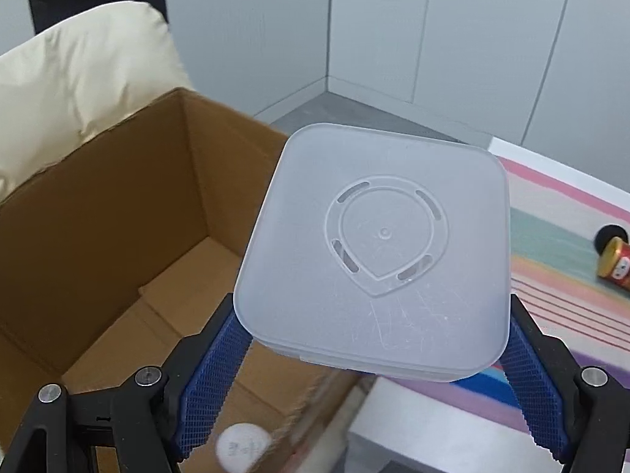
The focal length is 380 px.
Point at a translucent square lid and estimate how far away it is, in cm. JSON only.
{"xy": [376, 264], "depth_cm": 10.8}
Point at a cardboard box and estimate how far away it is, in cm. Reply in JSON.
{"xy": [117, 250], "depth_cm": 33.1}
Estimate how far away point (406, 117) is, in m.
1.539
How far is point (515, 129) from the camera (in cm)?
130.0
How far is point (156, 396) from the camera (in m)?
0.065
